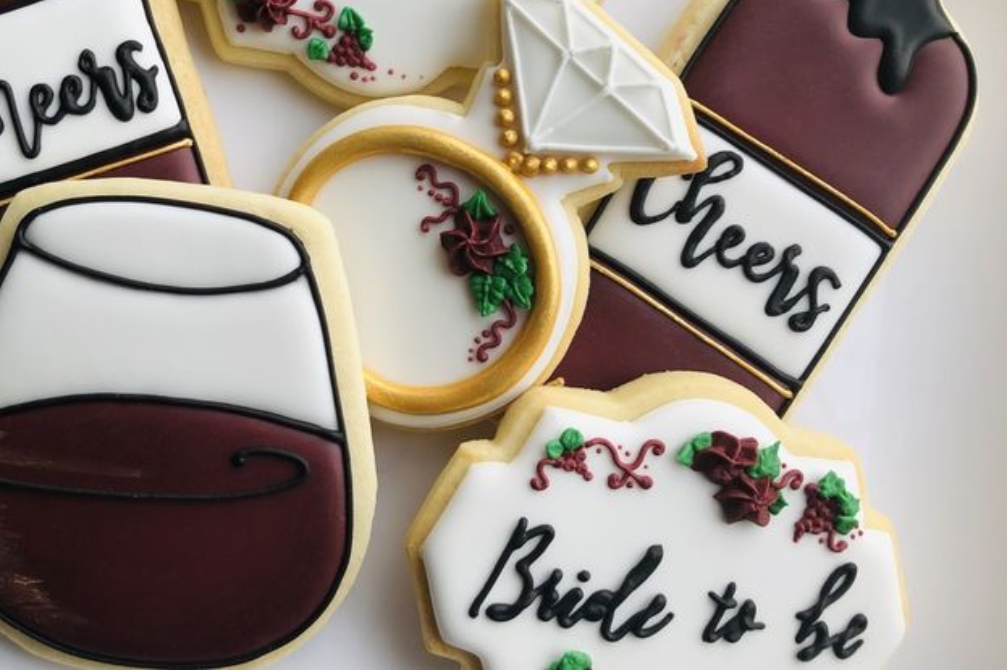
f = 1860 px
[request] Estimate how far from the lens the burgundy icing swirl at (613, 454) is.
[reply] About 0.331 meters.
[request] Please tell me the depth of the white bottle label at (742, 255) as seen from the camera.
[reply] About 0.337 meters.
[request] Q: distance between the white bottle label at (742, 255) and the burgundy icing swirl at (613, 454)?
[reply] About 0.043 meters.
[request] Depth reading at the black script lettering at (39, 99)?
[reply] About 0.325 meters.
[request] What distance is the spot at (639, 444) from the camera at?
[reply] About 0.332 meters.
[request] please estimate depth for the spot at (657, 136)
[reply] About 0.324 meters.
